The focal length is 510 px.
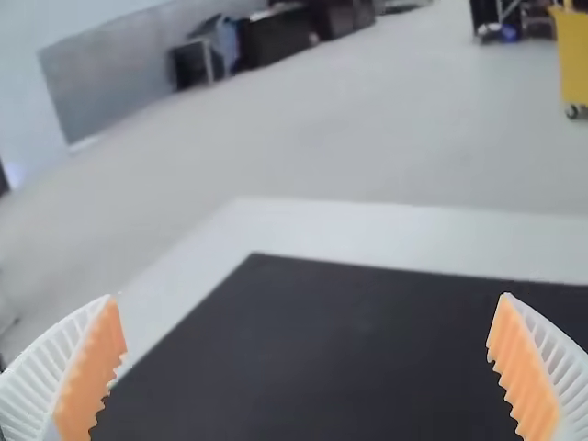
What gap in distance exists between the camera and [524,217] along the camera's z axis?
0.990 m

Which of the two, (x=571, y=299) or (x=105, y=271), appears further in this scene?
(x=105, y=271)

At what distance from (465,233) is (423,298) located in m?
0.229

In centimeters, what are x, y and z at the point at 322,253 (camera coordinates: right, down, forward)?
(4.5, 4.4, 103.8)

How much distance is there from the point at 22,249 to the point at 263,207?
85.9 cm

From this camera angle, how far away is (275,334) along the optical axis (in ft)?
2.717

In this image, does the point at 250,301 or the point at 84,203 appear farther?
the point at 84,203

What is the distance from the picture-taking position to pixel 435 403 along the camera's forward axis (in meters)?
0.620

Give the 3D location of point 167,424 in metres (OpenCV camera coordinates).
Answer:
(-0.197, 0.284, 0.675)

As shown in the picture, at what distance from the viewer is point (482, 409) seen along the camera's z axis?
586mm

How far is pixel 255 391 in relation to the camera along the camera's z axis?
28.07 inches

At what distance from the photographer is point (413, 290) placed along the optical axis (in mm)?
854

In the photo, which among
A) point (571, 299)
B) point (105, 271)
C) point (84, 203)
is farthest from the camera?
point (84, 203)

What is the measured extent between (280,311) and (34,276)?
81.2 cm

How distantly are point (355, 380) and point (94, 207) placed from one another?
4.192ft

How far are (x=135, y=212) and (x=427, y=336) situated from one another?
105.6 cm

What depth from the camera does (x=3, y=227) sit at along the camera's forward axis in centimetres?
173.5

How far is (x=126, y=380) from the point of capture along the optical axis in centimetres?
78.1

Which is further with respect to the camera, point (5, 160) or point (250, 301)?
point (5, 160)

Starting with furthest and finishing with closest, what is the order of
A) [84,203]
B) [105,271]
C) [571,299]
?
[84,203] > [105,271] > [571,299]

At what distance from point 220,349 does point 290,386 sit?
0.163 m

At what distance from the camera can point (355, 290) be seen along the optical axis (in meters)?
0.892

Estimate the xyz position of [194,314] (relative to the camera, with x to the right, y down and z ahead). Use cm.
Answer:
(-20.1, 15.7, 92.7)
